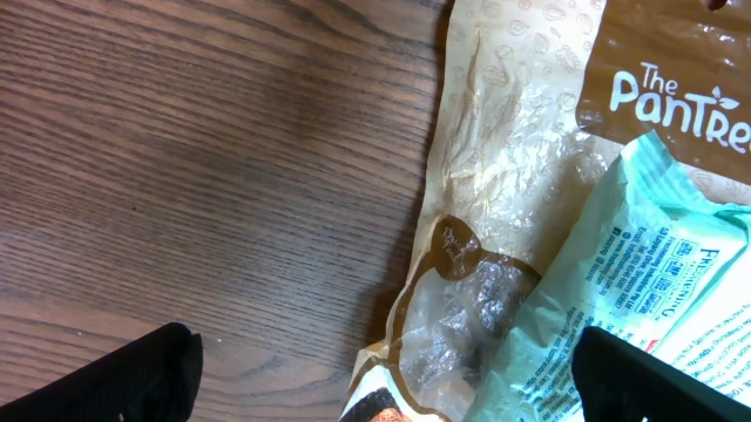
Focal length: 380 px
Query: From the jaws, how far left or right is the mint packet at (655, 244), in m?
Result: 0.066 to the right
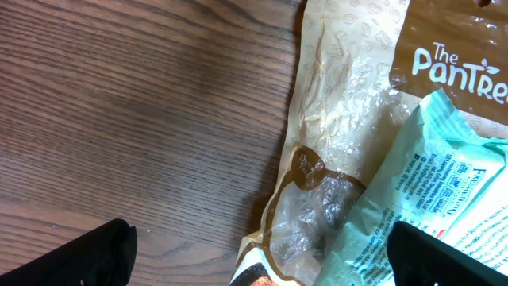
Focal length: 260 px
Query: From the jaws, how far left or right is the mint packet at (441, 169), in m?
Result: 0.066 to the right
